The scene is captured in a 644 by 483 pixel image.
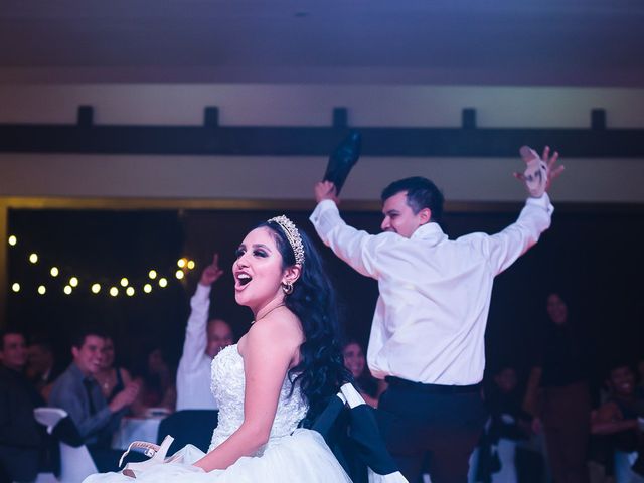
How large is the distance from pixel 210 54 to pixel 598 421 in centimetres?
342

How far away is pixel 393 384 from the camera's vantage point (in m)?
3.58

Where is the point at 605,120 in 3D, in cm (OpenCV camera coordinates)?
(207, -88, 694)

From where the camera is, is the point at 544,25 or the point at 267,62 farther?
the point at 267,62

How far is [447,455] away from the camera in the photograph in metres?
3.52

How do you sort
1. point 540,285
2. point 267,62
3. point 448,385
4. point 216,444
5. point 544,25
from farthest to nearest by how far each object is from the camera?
1. point 540,285
2. point 267,62
3. point 544,25
4. point 448,385
5. point 216,444

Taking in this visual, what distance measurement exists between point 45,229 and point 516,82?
427 centimetres

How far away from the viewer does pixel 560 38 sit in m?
5.46

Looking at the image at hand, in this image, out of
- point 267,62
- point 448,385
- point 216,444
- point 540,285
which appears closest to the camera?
point 216,444

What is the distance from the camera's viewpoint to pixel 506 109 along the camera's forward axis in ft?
22.8

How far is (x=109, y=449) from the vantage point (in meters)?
5.70

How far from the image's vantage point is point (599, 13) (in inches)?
198

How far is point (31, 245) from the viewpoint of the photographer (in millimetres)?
8273

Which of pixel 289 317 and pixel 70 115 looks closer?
pixel 289 317

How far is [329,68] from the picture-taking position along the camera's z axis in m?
6.34

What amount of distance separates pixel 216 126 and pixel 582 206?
277 cm

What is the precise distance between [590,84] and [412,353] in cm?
355

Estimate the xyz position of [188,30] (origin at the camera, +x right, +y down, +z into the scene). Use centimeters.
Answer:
(-75, -119, 539)

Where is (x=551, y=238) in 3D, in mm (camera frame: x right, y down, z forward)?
(1930, -21, 7988)

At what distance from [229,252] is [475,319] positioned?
434 cm

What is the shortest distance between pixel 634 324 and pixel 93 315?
462cm

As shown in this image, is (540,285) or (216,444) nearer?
(216,444)

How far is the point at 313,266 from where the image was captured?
2.79 metres
